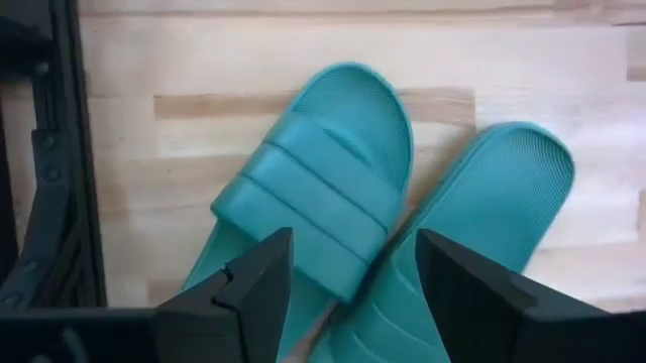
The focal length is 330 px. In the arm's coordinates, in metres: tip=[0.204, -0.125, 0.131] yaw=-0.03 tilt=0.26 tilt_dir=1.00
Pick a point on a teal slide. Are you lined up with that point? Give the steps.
Teal slide: pixel (319, 185)
Where the gripper would land: (324, 199)
Error right in the image ≈ -0.002 m
Error up in the image ≈ 0.009 m
Image right, in the arm's axes = (cos(yaw), sin(yaw)) = (cos(-0.03), sin(-0.03)) = (1.000, -0.030)
Image up, in the arm's axes = (-sin(yaw), cos(yaw)) = (0.030, 1.000)
Move = error right × image right + error up × image up = -0.002 × (1.000, -0.030) + 0.009 × (0.030, 1.000) = (-0.002, 0.009) m
New position = tip + move = (0.204, -0.125) + (-0.002, 0.009) = (0.202, -0.116) m
Distance to move = √((-0.002)² + 0.009²) = 0.009 m
Lined up (within 0.02 m)? 0.009 < 0.02, so yes
